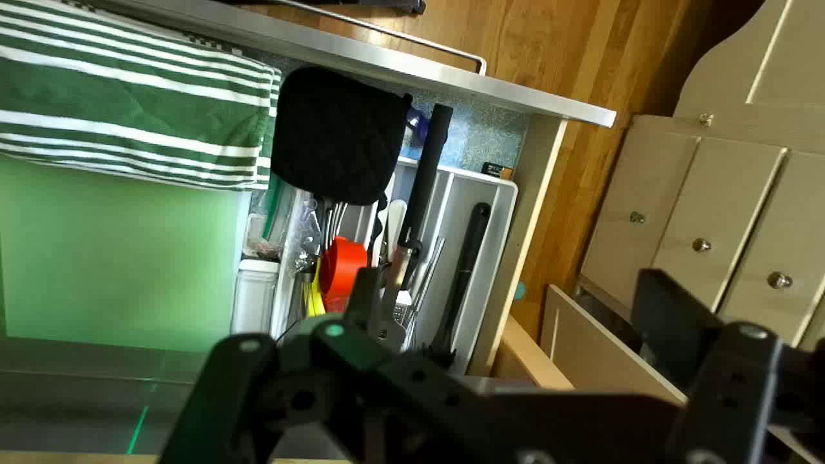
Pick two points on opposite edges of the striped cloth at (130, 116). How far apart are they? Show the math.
Physical span ≈ 18.1 cm
Edges: (121, 176), (145, 24)
Span in the image = √((145 - 121)² + (176 - 24)²) = 154 px
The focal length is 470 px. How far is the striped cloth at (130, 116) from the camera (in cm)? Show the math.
Distance = focal length × physical span / span in the image = 470 × 18.1 / 154 = 55.2 cm
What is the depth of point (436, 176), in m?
0.76
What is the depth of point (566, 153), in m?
1.25
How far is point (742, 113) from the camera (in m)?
1.01
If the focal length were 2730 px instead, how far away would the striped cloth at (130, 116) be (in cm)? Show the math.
Distance = focal length × physical span / span in the image = 2730 × 18.1 / 154 = 320.9 cm
